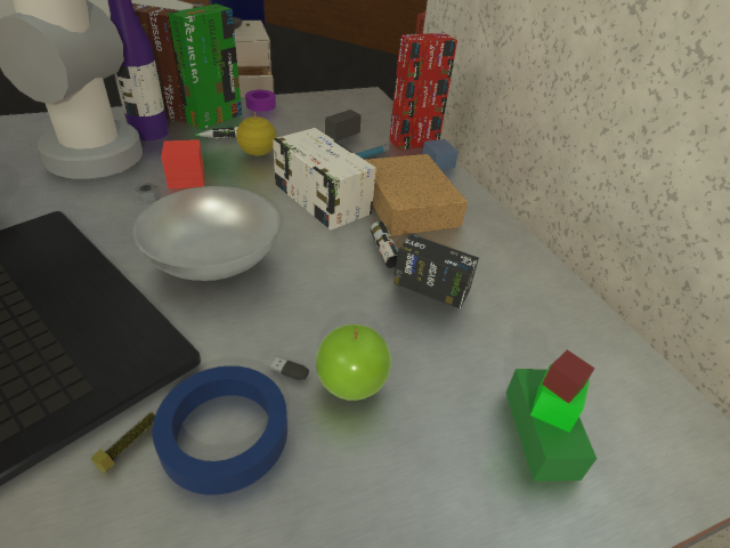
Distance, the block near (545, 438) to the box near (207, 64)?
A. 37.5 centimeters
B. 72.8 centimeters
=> B
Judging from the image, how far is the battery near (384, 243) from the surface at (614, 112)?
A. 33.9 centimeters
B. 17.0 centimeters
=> A
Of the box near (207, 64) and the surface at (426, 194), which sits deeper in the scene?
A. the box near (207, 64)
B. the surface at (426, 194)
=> A
